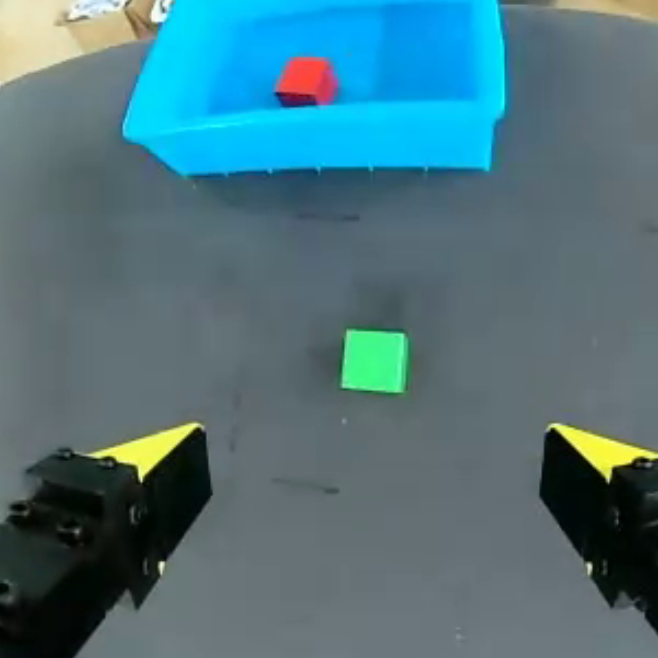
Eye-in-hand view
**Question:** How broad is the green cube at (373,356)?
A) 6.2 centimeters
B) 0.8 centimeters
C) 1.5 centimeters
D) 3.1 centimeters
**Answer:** D

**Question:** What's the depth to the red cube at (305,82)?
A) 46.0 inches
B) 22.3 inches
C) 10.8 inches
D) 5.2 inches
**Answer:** C

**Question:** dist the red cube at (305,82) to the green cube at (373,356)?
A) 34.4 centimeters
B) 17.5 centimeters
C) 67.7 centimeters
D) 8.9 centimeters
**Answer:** B

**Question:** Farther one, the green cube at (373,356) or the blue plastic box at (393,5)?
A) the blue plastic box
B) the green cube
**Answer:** A

